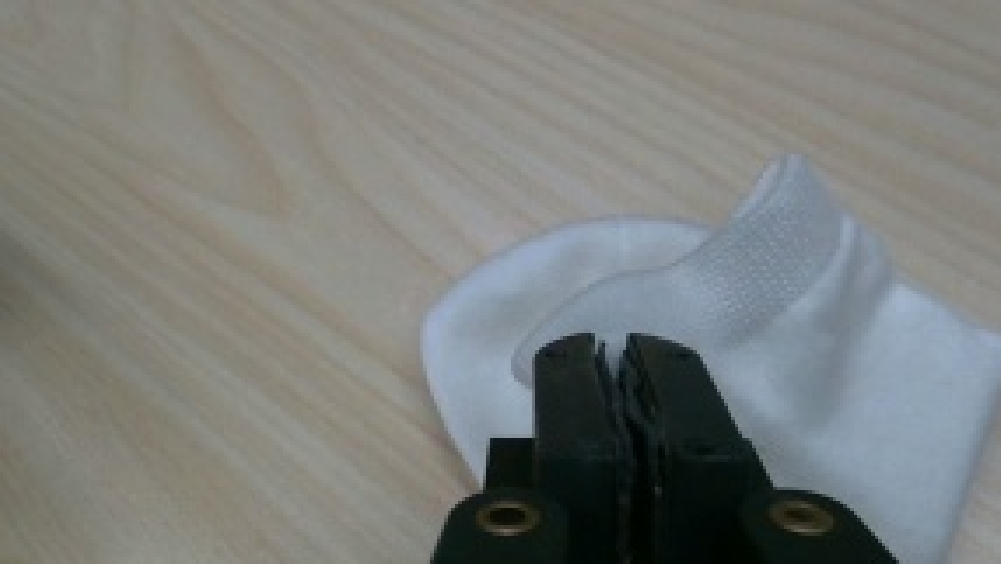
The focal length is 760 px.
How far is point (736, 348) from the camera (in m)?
0.130
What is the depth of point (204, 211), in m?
0.174
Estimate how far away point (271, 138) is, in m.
0.182
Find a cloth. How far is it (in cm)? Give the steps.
Position in the image: (862, 376)
Edges: (464, 277), (999, 403)
Size in pixels = sqrt((999 - 464)^2 + (403 - 277)^2) = 550 px
True size ≈ 10.7 cm
Depth = focal length * true size / size in pixels = 760 * 10.7 / 550 = 14.8 cm
